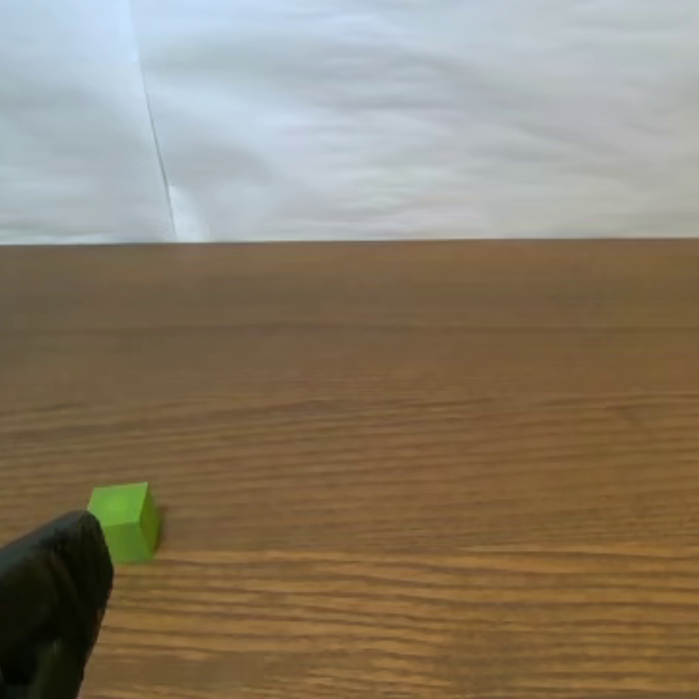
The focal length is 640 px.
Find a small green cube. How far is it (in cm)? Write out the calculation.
Location: (123, 507)
Edges: (120, 486), (129, 562)
Span in the image = sqrt((129 - 120)^2 + (562 - 486)^2) = 77 px
Actual span ≈ 3.6 cm
Distance from the camera = focal length * actual span / span in the image = 640 * 3.6 / 77 = 29.9 cm
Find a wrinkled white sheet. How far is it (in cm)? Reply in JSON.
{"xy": [377, 119], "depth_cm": 56.4}
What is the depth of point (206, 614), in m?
0.280
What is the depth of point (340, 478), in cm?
35.2
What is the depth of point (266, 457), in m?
0.366
